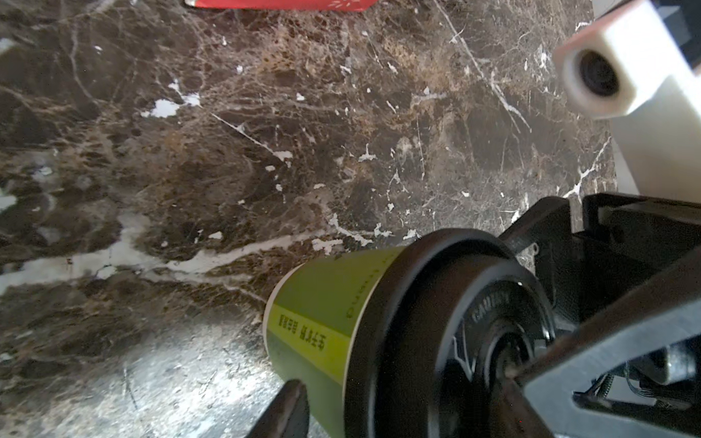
* **pixel column 457, row 74 range from camera:** 11 in
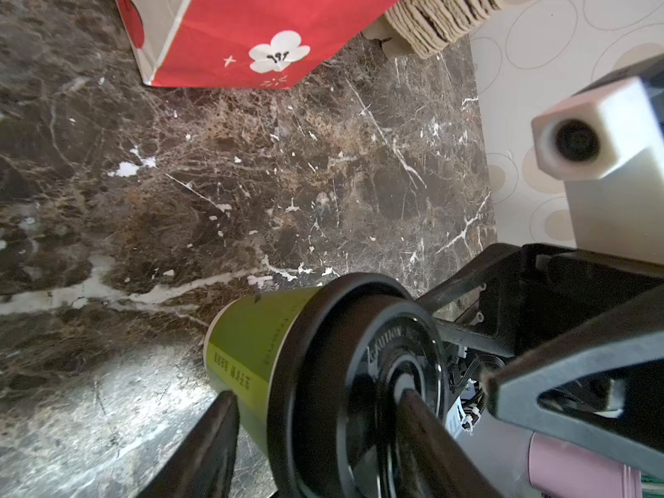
* **pixel column 48, row 309 range from camera:** 5 in
